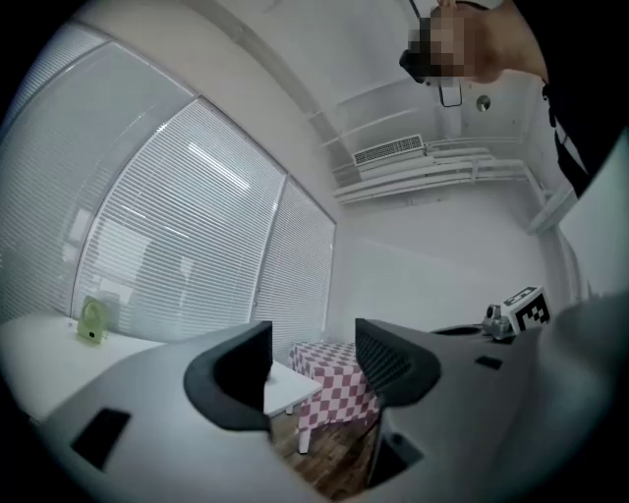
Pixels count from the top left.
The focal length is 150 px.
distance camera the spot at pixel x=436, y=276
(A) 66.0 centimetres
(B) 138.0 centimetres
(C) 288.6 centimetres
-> B
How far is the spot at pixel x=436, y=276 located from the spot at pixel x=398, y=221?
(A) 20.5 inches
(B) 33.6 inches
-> B
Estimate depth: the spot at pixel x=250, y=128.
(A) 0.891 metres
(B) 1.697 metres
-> A
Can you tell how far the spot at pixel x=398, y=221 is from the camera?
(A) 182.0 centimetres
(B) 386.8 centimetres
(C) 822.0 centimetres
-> A
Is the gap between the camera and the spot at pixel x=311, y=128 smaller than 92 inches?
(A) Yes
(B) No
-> A
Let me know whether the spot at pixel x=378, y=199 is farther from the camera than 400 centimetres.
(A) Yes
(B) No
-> B
